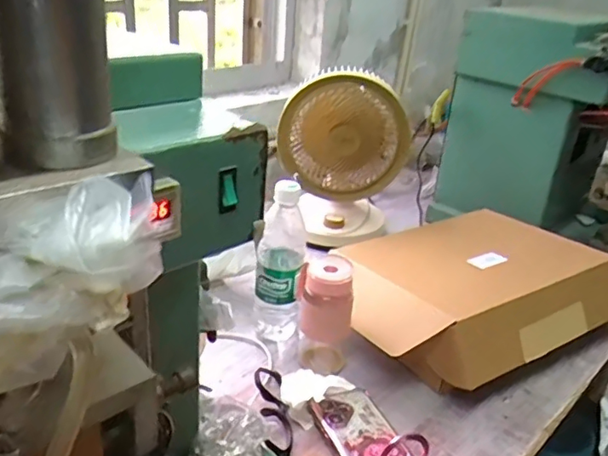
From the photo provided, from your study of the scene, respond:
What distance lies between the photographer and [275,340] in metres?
0.82

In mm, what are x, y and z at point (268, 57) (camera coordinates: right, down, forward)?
(-90, -437, 1459)

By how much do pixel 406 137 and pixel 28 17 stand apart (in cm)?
86.0

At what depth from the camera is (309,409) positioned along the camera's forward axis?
68.0cm

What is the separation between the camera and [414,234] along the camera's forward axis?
3.943ft

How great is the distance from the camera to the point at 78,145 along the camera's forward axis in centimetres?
20.7

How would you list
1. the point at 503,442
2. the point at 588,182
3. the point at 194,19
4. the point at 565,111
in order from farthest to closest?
1. the point at 194,19
2. the point at 588,182
3. the point at 565,111
4. the point at 503,442

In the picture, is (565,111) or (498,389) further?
(565,111)

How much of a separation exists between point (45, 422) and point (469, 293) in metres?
1.04

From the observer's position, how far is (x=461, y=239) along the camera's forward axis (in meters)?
1.12

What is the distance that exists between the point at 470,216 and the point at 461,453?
0.55 meters

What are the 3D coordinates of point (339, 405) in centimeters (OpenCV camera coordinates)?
(4.3, 21.4, 68.8)

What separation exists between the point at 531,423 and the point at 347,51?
1017mm

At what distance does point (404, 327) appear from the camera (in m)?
0.72

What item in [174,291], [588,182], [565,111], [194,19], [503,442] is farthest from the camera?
[194,19]

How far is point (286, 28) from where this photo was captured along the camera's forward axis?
1401 millimetres

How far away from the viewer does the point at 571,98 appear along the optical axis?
1.06 metres

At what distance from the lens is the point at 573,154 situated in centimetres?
113.3

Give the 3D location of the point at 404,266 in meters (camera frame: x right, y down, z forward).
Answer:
(0.217, 0.084, 1.236)

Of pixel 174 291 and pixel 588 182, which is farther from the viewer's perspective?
pixel 588 182

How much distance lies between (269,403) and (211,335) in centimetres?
19.5

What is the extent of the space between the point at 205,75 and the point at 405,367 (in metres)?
1.03

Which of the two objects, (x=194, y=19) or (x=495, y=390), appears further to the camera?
(x=194, y=19)
